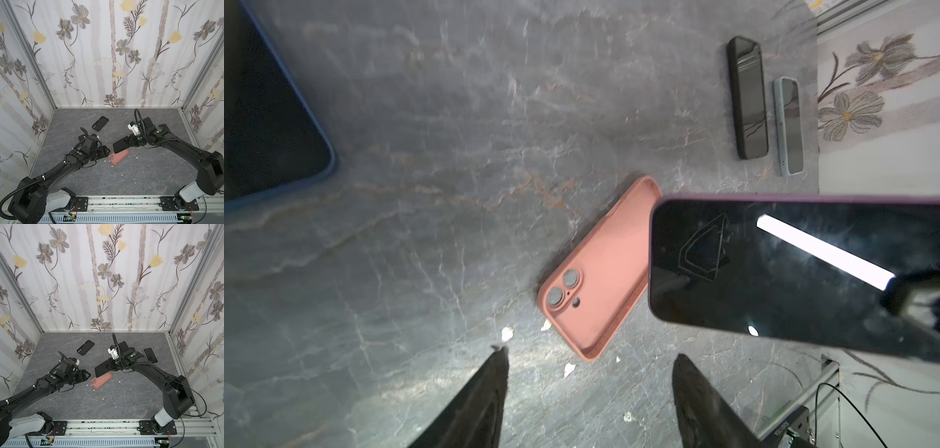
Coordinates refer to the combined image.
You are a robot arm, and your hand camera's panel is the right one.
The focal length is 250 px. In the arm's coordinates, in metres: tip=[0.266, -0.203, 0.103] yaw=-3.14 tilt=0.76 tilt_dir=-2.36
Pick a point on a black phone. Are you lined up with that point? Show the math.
Black phone: at (747, 98)
Spot straight below the gripper: (510, 305)
Offset right in the picture ≈ 0.307 m
Offset up in the picture ≈ 0.216 m
Picture right, in the arm's axes = (cos(yaw), sin(yaw)) = (cos(-3.14), sin(-3.14)) = (-1.000, -0.002)
Picture up, in the arm's axes = (-sin(yaw), cos(yaw)) = (0.002, -1.000)
Move = offset right * picture right + offset up * picture up = 0.307 * (-1.000, -0.002) + 0.216 * (0.002, -1.000) = (-0.307, -0.217) m
New position = tip + move = (0.266, -0.203) + (-0.307, -0.217) = (-0.041, -0.420) m
Length of the move = sqrt((-0.307)^2 + (-0.217)^2) = 0.376 m
Lined up (within 0.02 m)? 0.376 >= 0.02, so no
